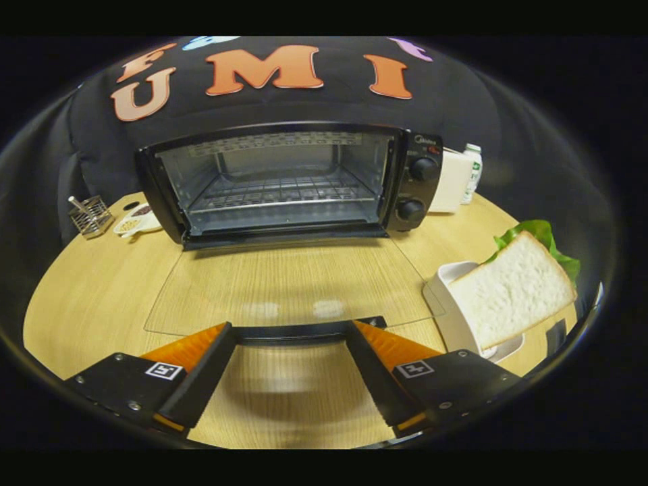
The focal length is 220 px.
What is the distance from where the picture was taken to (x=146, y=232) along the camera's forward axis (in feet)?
1.14

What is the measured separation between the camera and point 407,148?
0.727 feet

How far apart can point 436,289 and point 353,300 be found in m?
0.10

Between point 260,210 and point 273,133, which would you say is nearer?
point 273,133

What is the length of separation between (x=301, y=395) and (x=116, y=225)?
2.056ft

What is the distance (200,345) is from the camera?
103 millimetres

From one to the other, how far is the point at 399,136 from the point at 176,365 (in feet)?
0.97

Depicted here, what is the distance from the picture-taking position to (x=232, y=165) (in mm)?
437

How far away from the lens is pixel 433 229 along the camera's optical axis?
14.34 inches

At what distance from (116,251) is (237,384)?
0.40 m

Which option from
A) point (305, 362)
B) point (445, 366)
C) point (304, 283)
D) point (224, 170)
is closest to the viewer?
point (445, 366)

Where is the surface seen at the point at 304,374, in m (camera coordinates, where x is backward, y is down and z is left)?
(-0.172, 0.141, 0.013)

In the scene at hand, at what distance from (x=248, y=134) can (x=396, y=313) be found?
0.903 feet

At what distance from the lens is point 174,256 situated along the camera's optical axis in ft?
0.96

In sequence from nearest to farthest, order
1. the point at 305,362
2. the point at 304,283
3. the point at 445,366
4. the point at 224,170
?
the point at 445,366
the point at 305,362
the point at 304,283
the point at 224,170

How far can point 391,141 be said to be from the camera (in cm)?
22.5

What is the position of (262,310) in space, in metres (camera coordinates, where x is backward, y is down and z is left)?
(-0.229, 0.086, 0.067)

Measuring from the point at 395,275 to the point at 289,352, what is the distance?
0.17 m

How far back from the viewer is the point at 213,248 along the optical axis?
1.013 feet

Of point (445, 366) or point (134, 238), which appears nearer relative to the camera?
point (445, 366)

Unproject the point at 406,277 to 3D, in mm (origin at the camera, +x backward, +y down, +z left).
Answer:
(-273, 51, -110)

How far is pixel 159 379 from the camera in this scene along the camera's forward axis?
2.10 inches
